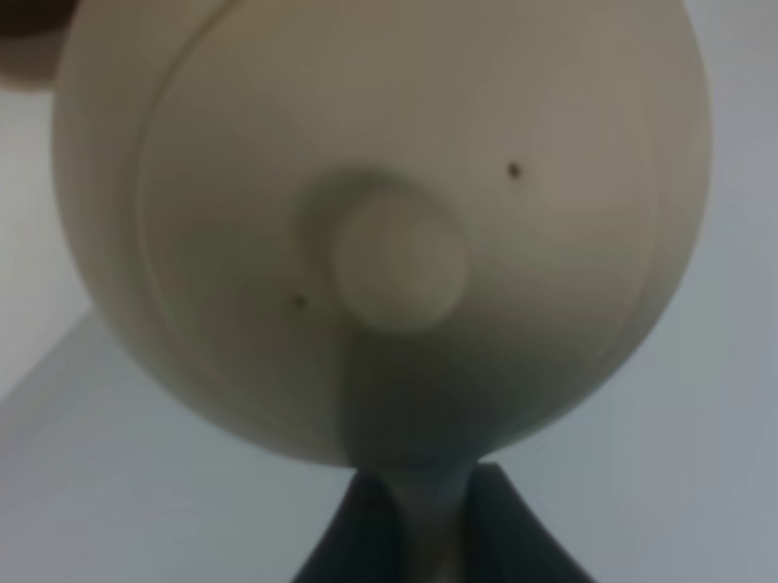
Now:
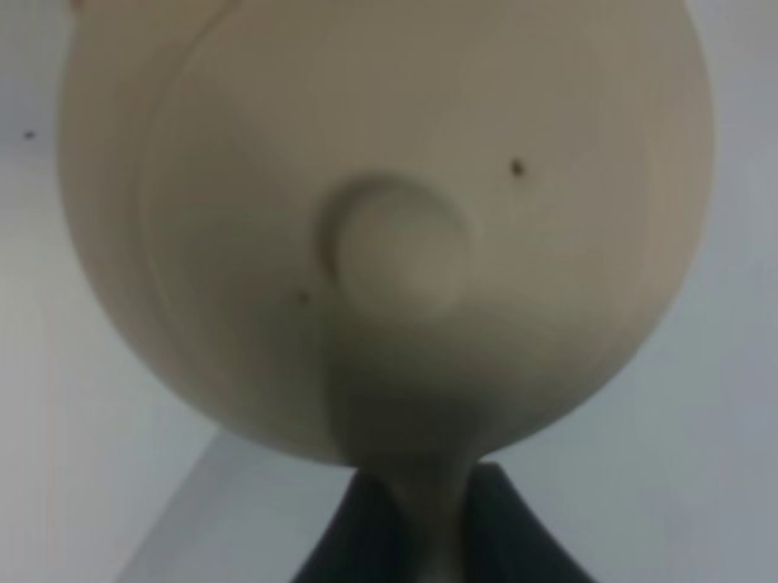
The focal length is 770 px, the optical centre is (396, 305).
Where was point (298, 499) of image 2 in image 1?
[94, 496]
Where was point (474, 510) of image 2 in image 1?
on the gripper
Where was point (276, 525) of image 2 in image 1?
[65, 523]
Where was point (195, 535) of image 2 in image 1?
out of view
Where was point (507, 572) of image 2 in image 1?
on the gripper
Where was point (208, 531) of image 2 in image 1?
out of view
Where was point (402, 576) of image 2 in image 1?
on the gripper
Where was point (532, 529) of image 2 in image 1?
on the gripper
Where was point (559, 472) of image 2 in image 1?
hidden
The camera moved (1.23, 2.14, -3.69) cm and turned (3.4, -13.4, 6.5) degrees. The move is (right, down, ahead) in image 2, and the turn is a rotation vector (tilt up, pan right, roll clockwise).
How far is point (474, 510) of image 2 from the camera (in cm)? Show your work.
Match in image 1: it moves with the camera, so can't triangulate
Depth by eye ~ 10.1 cm
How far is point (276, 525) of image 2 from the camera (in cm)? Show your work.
Match in image 1: (65, 523)
Lens distortion: small
Without the rotation = (65, 523) rotated by (-3.4, 13.4, -6.5) degrees = (285, 582)
Disparity in y = 582 - 525 = 57 px
Pixels from centre = 582 - 305 = 277 px
Depth = (focal length * move down - pixels from centre * move ahead) / disparity = (770 * 2.14 - 277 * (-3.69)) / 57 = (1647.8 - (-1022.13)) / 57 = 2669.93 / 57 = 46.8 cm
